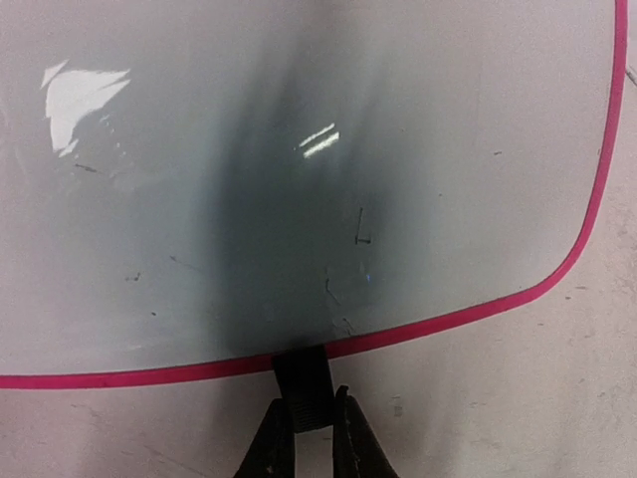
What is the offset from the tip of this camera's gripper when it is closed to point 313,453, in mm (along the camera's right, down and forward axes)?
(-2, 19, 3)

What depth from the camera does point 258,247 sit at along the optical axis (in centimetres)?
8.7

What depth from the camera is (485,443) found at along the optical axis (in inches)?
3.98

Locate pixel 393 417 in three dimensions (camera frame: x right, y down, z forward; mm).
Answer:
(28, 61, 104)

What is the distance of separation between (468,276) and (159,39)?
109mm

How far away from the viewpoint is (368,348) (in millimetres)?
101

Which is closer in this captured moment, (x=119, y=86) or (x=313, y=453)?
(x=119, y=86)

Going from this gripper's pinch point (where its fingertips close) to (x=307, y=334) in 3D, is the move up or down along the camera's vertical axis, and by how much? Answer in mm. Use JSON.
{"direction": "up", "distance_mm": 24}

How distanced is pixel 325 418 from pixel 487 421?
0.066 metres

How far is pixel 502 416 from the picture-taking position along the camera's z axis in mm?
105

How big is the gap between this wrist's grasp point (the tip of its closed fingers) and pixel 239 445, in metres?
0.031

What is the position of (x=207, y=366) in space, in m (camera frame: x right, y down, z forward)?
(-0.031, 0.039, 0.095)

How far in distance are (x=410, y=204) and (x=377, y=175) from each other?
12 mm

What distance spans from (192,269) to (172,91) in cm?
4.6

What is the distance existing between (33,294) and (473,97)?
0.464 ft

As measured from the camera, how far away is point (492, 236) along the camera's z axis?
9.5 centimetres

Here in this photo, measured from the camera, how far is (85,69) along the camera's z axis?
6.8 centimetres

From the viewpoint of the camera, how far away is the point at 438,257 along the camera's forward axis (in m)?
0.094

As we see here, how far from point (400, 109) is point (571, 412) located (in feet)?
0.465

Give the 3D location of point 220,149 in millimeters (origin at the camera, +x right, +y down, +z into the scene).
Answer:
(-22, -21, 79)

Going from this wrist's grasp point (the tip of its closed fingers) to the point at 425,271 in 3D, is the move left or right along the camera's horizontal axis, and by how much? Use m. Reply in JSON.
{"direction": "right", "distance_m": 0.031}

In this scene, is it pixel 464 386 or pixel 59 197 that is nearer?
pixel 59 197

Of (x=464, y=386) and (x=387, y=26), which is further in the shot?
(x=464, y=386)

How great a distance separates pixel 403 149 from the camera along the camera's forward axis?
85 mm

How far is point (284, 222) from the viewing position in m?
0.087
